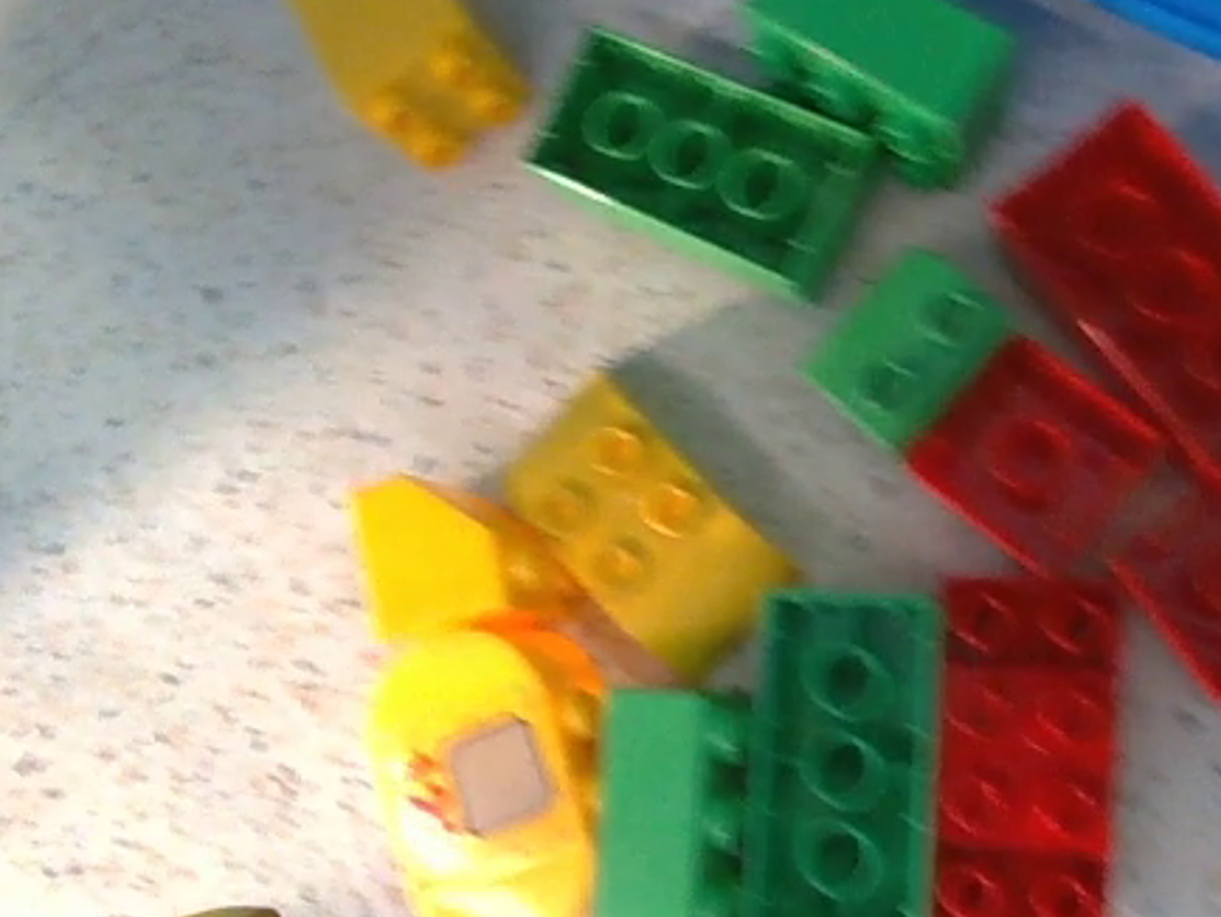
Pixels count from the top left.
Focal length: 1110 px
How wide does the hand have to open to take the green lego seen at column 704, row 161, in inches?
About 1.3 inches
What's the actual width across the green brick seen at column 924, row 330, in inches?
About 1.2 inches
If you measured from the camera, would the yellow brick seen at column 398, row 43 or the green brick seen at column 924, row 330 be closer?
The green brick
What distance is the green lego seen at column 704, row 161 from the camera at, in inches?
About 8.6 inches
